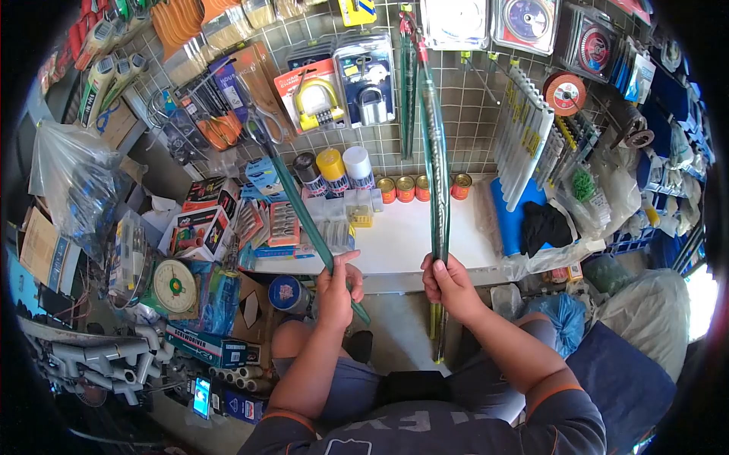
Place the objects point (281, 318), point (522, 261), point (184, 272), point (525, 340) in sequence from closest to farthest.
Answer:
point (525, 340)
point (184, 272)
point (522, 261)
point (281, 318)

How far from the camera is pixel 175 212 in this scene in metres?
0.611

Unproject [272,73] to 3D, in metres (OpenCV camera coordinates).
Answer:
(-0.191, -0.307, 0.384)

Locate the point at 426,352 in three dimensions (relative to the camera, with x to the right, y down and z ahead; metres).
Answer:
(0.238, 0.507, 0.786)

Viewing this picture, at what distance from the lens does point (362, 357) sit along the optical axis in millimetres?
792

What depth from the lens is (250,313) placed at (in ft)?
2.144

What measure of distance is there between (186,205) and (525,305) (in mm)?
1212

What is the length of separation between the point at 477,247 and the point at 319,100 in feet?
1.805

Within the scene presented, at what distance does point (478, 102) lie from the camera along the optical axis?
46.5 cm

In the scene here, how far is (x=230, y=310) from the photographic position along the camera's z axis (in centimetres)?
55.1

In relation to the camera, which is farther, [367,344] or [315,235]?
[367,344]

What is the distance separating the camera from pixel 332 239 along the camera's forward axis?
0.630 metres

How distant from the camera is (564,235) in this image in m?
0.490

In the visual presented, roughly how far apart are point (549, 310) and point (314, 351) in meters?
0.674

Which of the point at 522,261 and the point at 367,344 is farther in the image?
the point at 367,344

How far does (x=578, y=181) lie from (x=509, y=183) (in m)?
0.298

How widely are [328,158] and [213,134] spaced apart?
31.6 centimetres

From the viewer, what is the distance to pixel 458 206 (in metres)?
0.675

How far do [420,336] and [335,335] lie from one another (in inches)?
22.28

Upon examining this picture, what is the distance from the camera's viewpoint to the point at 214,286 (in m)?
0.527

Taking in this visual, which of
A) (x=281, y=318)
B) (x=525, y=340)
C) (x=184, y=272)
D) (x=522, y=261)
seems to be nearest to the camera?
(x=525, y=340)

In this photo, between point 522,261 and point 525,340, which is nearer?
point 525,340

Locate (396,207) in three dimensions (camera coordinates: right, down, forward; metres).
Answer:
(0.095, -0.043, 0.705)
